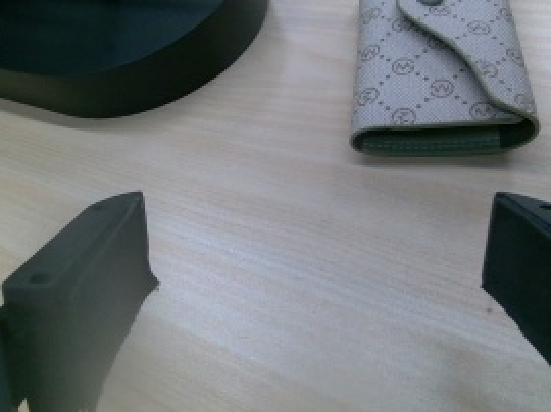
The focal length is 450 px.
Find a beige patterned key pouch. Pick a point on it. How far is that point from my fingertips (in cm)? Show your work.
Where the fingertips would meet: pixel (311, 213), depth ≈ 11.2 cm
Beige patterned key pouch: pixel (443, 94), depth ≈ 16.2 cm
Ahead = object depth - fingertip depth = 16.2 - 11.2 = 5.0 cm
Right of the fingertips ≈ 5.2 cm
Down from the fingertips ≈ -4.0 cm
Total distance = √(ahead² + right² + down²) = √(5.0² + 5.2² + (-4.0)²) = 8.2 cm
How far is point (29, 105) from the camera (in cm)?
24.3
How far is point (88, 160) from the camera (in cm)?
21.1
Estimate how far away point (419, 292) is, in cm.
14.5
